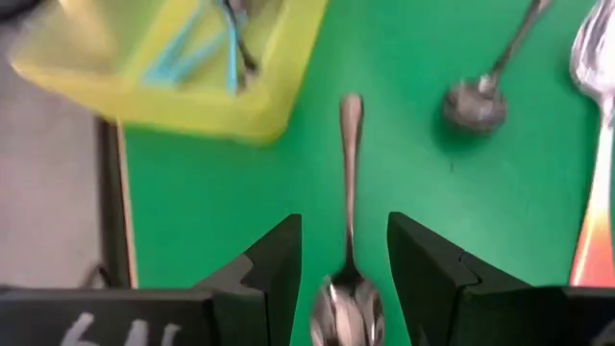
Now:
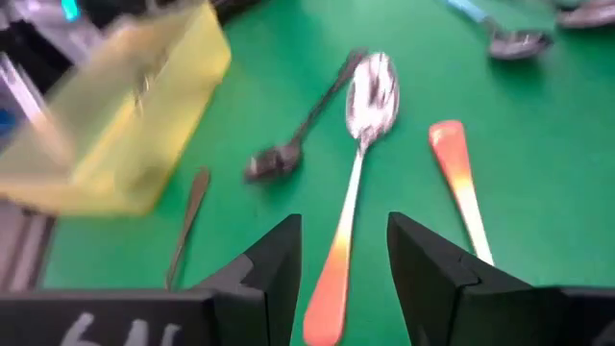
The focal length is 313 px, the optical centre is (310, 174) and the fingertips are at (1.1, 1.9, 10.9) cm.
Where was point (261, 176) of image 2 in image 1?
[463, 127]
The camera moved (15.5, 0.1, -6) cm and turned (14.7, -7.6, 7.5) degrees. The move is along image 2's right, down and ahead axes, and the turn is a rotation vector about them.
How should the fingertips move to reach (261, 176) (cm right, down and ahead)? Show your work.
Match in image 1: (463, 127)
Lens distortion: small
Without the rotation = (463, 127) rotated by (-14.7, 7.6, -7.5) degrees = (513, 183)
Shift in x = 513 - 261 = 252 px
Pixels from centre = 513 - 310 = 203 px
Depth = (focal length * move right - pixels from centre * move ahead) / shift = (313 * 15.5 - 203 * (-6)) / 252 = (4851.5 - (-1218)) / 252 = 6069.5 / 252 = 24.1 cm
Right of the camera = (x - centre x) * depth / focal length = (261 - 310) * 24.1 / 313 = -3.8 cm
Down from the camera = (y - centre y) * depth / focal length = (176 - 174) * 24.1 / 313 = 0.2 cm
Offset = (right, down, depth) - fingertips = (-3.8, 0.2, 24.1) - (1.1, 1.9, 10.9) = (-4.9, -1.7, 13.2) cm
If I closed now, would that point be between the fingertips? no
